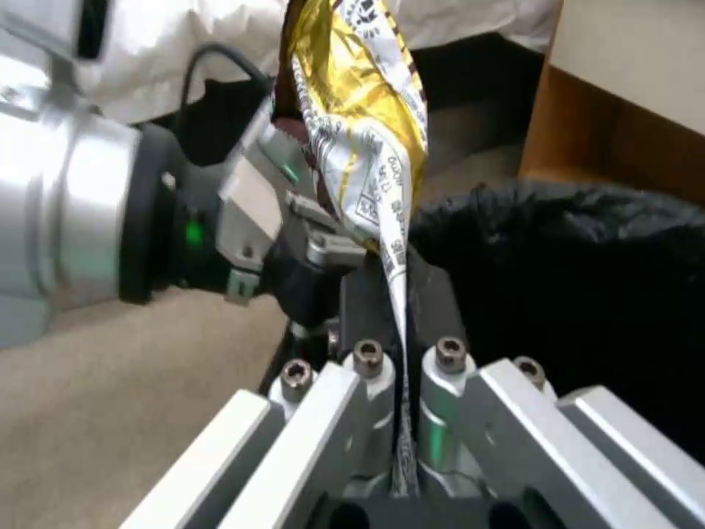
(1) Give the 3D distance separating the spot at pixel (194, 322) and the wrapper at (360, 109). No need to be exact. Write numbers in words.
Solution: Seventy centimetres
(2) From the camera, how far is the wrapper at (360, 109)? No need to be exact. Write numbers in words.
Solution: Eleven centimetres
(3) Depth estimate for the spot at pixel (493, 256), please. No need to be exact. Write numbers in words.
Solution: Twenty-two centimetres
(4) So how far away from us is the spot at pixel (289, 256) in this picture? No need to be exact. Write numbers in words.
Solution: Eighteen centimetres
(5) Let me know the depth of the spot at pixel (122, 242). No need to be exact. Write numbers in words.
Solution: Sixteen centimetres
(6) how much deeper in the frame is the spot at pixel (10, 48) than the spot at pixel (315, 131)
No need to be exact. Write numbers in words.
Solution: Three centimetres
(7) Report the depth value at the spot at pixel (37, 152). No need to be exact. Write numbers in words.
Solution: Fourteen centimetres
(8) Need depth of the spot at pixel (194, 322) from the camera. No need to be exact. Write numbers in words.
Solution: Seventy-two centimetres
